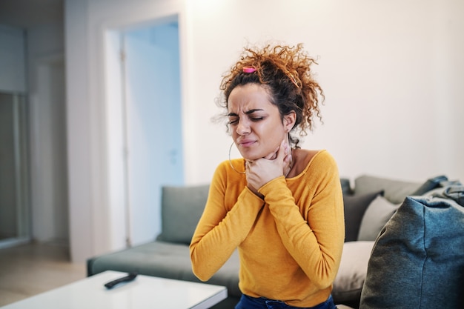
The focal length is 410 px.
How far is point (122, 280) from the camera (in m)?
1.817
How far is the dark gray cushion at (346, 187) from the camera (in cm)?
269.5
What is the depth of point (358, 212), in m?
2.205
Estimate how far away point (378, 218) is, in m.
1.945
